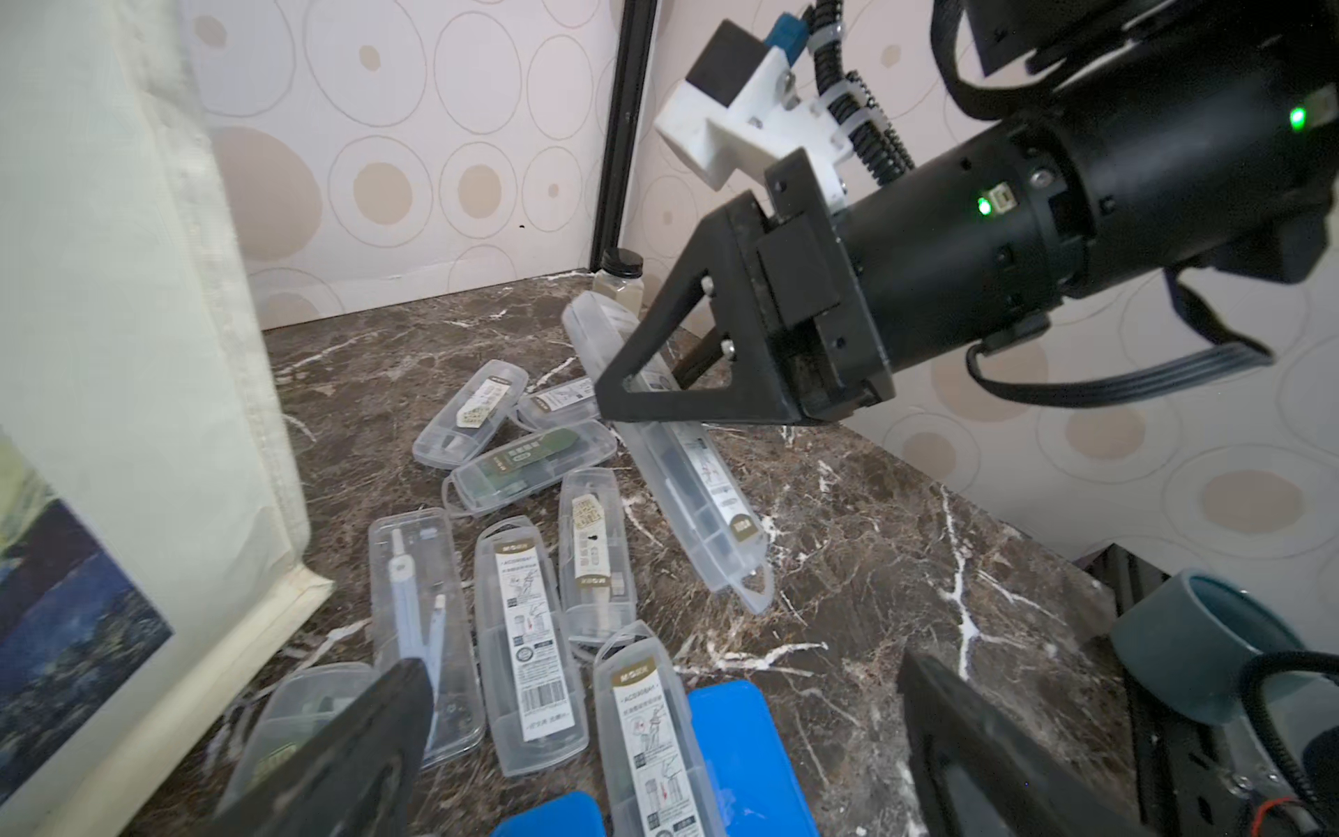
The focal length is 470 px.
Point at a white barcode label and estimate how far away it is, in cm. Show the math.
Location: (532, 640)
Edges: (517, 541), (549, 733)
Size in pixels = √((549 − 517)² + (733 − 541)²) = 195 px
Actual size ≈ 10.5 cm
Depth = focal length × actual size / size in pixels = 470 × 10.5 / 195 = 25.3 cm
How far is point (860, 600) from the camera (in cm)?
34.8
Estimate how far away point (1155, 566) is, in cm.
46.4
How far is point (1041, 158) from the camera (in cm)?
12.5
